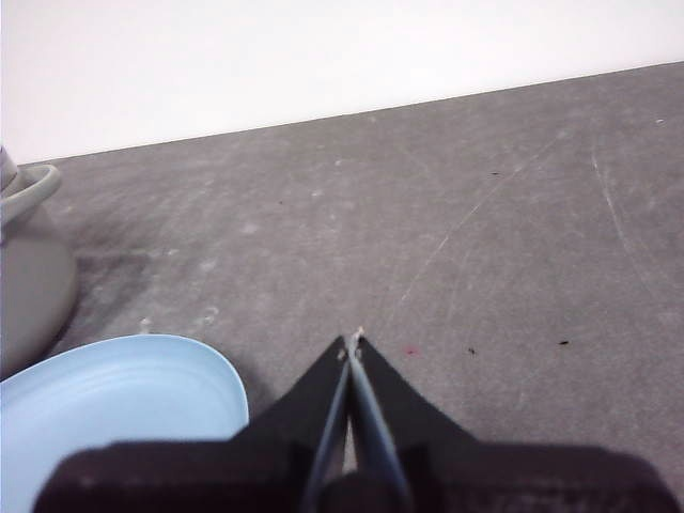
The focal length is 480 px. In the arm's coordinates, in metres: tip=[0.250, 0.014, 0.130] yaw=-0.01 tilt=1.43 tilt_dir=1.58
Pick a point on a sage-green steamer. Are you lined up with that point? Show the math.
Sage-green steamer: at (30, 273)
Spot straight below the gripper: below the picture
Offset right in the picture ≈ -0.228 m
Offset up in the picture ≈ 0.178 m
Picture right, in the arm's axes = (cos(yaw), sin(yaw)) = (cos(-0.01), sin(-0.01)) = (1.000, -0.010)
Picture up, in the arm's axes = (-sin(yaw), cos(yaw)) = (0.010, 1.000)
Move = offset right · picture right + offset up · picture up = -0.228 · (1.000, -0.010) + 0.178 · (0.010, 1.000) = (-0.226, 0.180) m
Goal = tip + move = (0.250, 0.014) + (-0.226, 0.180) = (0.024, 0.194) m
Distance to move = √((-0.226)² + 0.180²) = 0.289 m
Lined up (within 0.02 m)? 0.289 ≥ 0.02, so no
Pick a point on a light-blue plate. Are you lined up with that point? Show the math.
Light-blue plate: at (112, 412)
Spot straight below the gripper: below the picture
Offset right in the picture ≈ -0.162 m
Offset up in the picture ≈ 0.105 m
Picture right, in the arm's axes = (cos(yaw), sin(yaw)) = (cos(-0.01), sin(-0.01)) = (1.000, -0.010)
Picture up, in the arm's axes = (-sin(yaw), cos(yaw)) = (0.010, 1.000)
Move = offset right · picture right + offset up · picture up = -0.162 · (1.000, -0.010) + 0.105 · (0.010, 1.000) = (-0.161, 0.107) m
Goal = tip + move = (0.250, 0.014) + (-0.161, 0.107) = (0.089, 0.121) m
Distance to move = √((-0.161)² + 0.107²) = 0.193 m
Lined up (within 0.02 m)? 0.193 ≥ 0.02, so no
